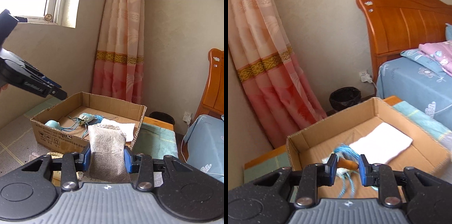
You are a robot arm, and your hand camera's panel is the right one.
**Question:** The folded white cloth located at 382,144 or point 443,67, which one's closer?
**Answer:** The folded white cloth located at 382,144.

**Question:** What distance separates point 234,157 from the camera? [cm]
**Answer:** ~34.3 cm.

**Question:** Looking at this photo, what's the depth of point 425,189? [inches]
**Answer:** ~2.3 in.

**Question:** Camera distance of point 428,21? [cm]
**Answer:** ~110.0 cm.

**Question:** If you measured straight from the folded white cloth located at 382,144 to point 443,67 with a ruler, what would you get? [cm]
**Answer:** ~86.8 cm.

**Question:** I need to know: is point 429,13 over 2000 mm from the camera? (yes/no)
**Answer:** No.

